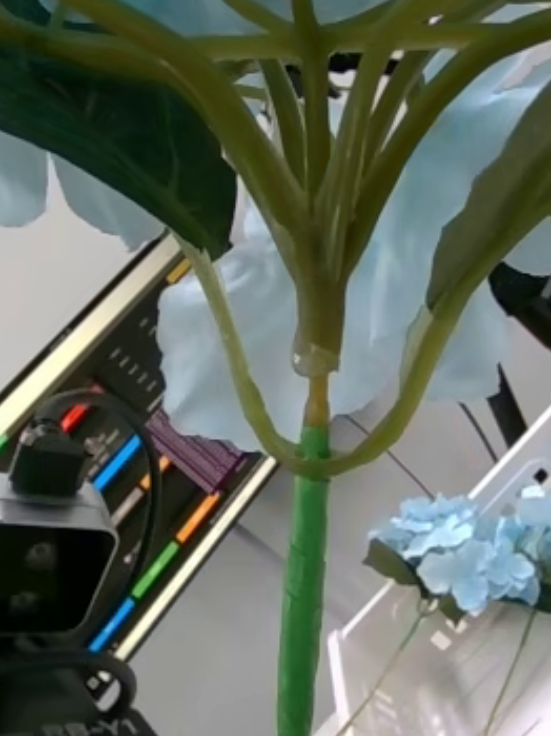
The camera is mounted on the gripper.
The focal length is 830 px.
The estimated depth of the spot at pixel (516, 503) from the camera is 80.9 cm.
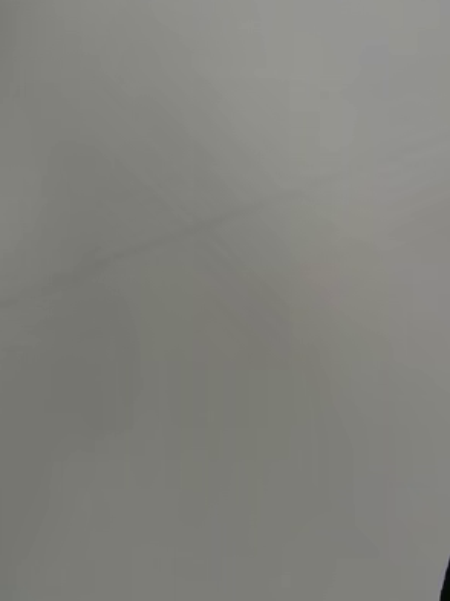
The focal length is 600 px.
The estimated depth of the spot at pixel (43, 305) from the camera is 44.4 cm.
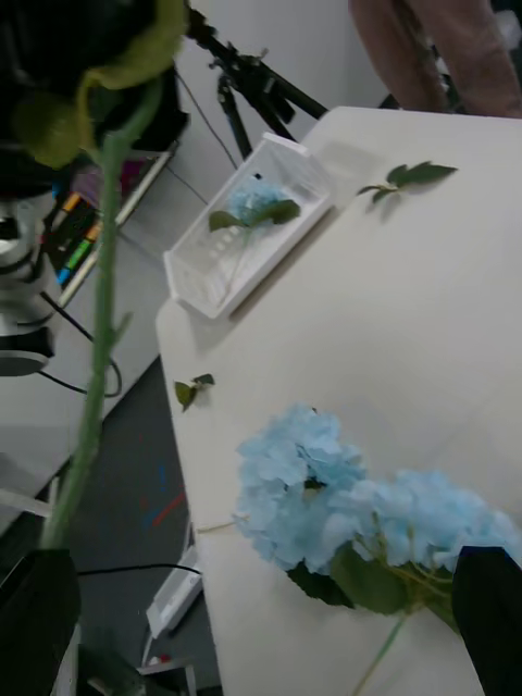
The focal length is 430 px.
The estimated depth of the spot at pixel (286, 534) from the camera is 41.0 cm.
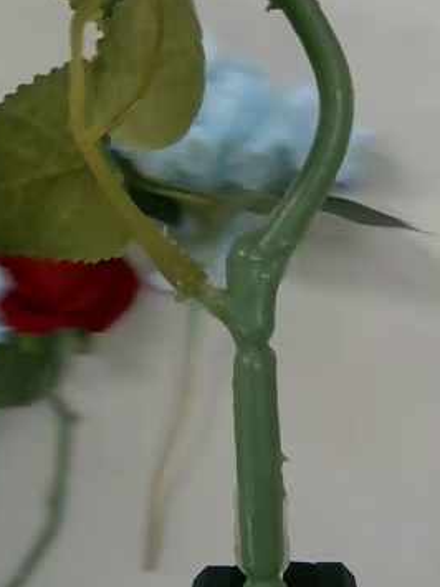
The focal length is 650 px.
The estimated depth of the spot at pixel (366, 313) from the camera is 35.2 cm.
